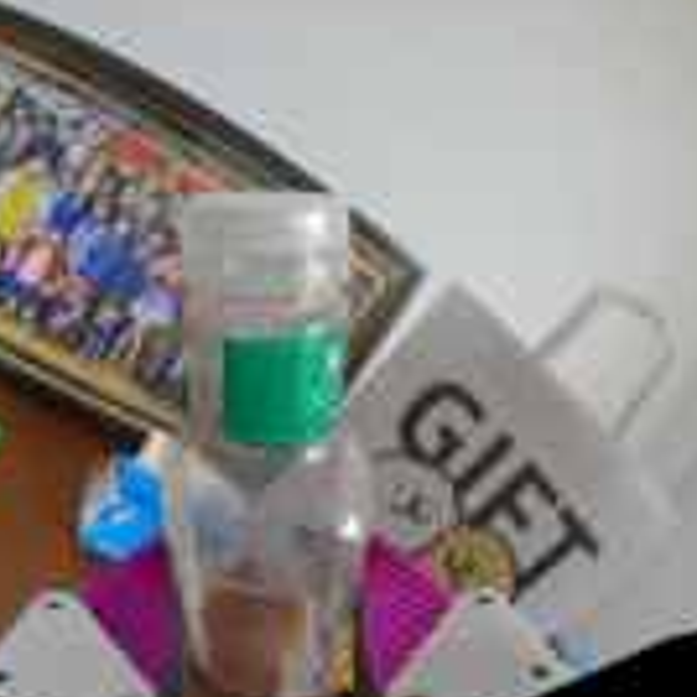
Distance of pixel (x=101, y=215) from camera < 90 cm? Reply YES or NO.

YES

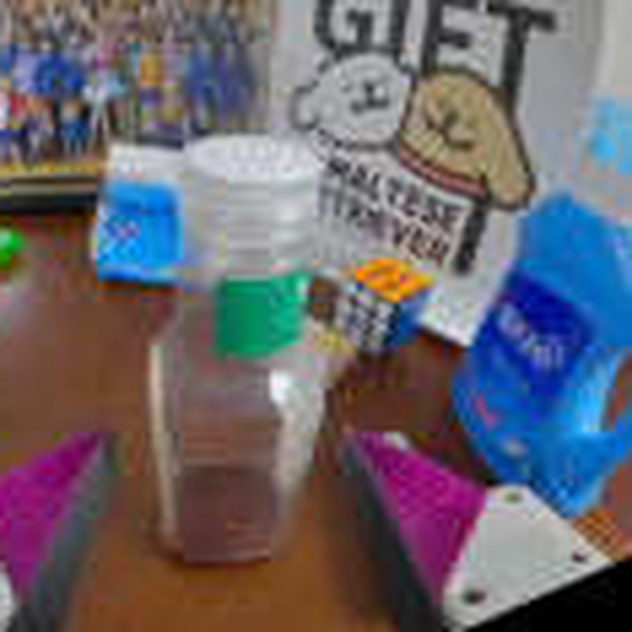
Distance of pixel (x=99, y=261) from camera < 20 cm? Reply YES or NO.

NO

